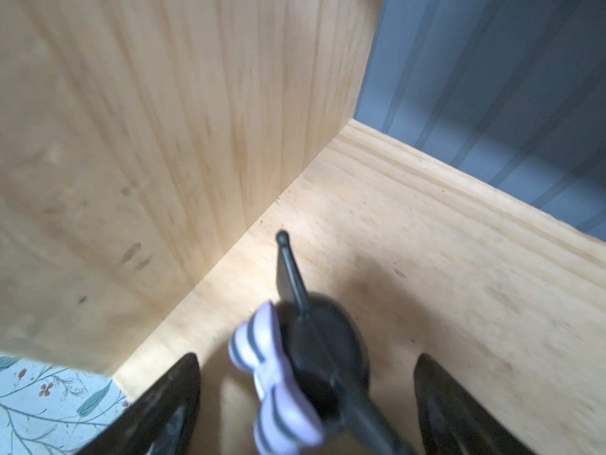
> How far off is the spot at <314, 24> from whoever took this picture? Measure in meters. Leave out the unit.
0.096
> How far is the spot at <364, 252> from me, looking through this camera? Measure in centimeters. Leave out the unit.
13.3
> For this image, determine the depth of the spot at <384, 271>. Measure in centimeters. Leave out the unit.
12.8
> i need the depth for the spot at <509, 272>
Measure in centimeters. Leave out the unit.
13.4
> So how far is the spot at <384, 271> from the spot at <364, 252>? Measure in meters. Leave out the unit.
0.013
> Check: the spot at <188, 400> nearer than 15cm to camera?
yes
